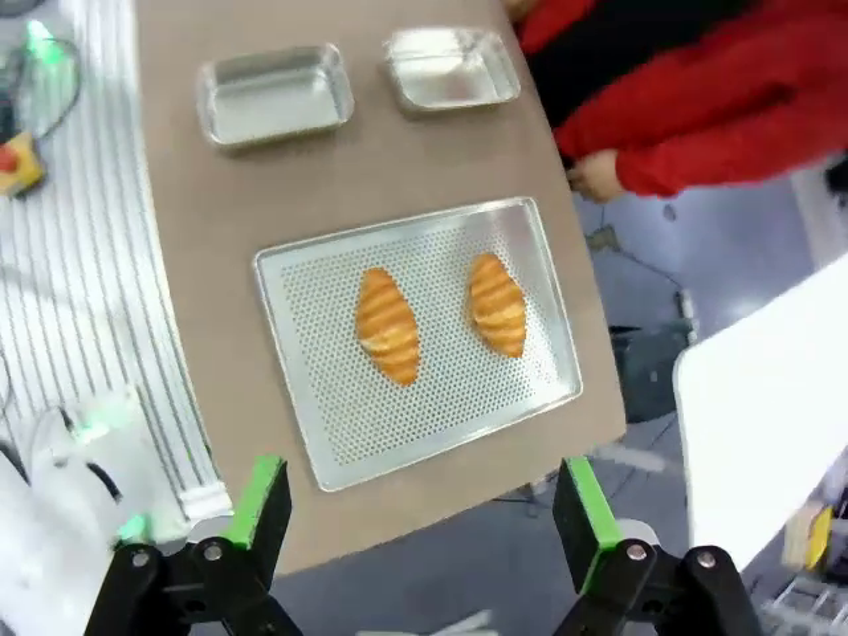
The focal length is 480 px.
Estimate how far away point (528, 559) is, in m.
1.682
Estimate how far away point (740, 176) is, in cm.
59.8
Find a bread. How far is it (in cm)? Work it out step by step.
Position in the image: (387, 330)
Endpoints: (378, 268), (394, 380)
Apparent size = sqrt((394 - 378)^2 + (380 - 268)^2) = 113 px
True size ≈ 13.9 cm
Depth = focal length * true size / apparent size = 480 * 13.9 / 113 = 59.0 cm
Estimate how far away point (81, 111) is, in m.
0.591
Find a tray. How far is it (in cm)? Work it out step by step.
Position in the image: (366, 427)
Endpoints: (391, 222), (452, 447)
Apparent size = sqrt((452 - 391)^2 + (447 - 222)^2) = 233 px
True size ≈ 30.8 cm
Depth = focal length * true size / apparent size = 480 * 30.8 / 233 = 63.5 cm
